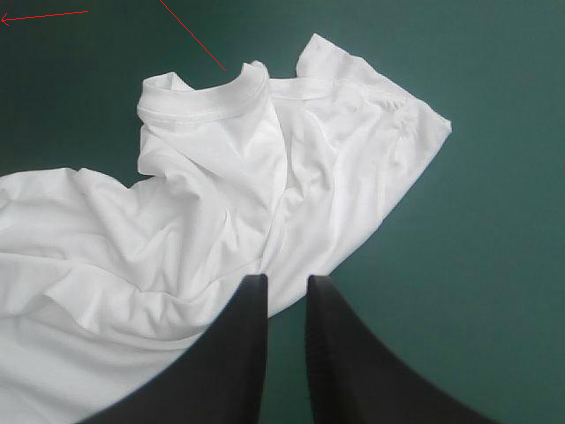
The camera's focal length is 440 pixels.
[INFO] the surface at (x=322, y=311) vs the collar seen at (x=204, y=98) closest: surface at (x=322, y=311)
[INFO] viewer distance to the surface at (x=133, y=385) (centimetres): 35
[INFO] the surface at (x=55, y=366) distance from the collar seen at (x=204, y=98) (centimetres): 25
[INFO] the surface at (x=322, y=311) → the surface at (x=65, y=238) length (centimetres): 32
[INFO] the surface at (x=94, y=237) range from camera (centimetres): 36
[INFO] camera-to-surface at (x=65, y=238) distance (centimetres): 36
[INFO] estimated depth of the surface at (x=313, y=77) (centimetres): 38
